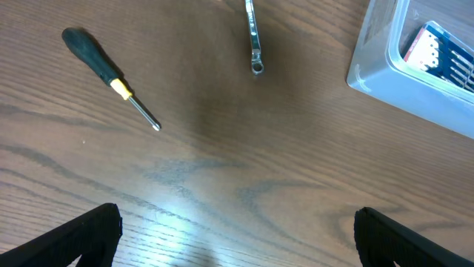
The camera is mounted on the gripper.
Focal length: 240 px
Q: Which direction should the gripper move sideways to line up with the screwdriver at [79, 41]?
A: left
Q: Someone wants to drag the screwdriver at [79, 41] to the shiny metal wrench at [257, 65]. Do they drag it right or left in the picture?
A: right
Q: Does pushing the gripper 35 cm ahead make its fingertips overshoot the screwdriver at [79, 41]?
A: yes
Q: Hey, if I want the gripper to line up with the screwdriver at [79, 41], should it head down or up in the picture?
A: up
